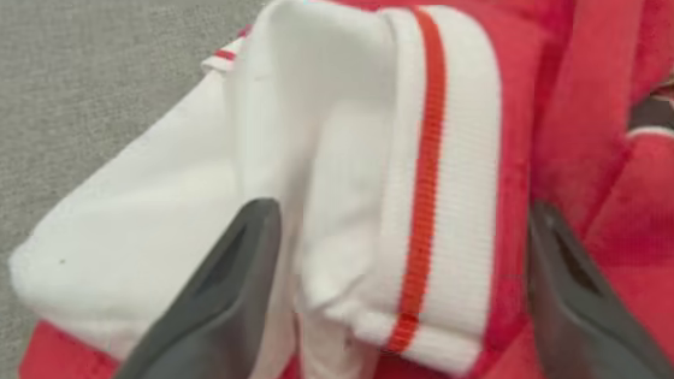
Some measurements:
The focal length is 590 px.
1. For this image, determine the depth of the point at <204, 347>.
Roughly 0.076 m.
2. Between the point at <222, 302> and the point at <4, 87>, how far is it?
Roughly 0.155 m.
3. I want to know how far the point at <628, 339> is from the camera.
Roughly 0.073 m.
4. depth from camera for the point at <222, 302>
Roughly 0.081 m.
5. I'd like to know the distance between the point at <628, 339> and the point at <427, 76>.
Roughly 0.054 m.
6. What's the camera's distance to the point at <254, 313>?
Roughly 0.088 m.
